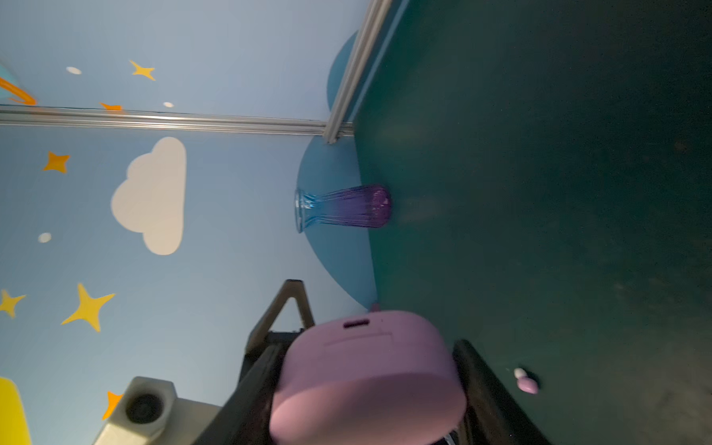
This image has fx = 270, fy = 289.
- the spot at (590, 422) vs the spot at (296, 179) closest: The spot at (590, 422).
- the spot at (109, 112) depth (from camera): 69 centimeters.
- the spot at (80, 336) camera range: 61 centimeters.
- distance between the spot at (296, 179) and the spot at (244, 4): 43 centimeters.
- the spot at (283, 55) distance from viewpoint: 62 centimeters.
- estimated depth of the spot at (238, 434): 7 centimeters.
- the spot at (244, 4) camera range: 50 centimeters.
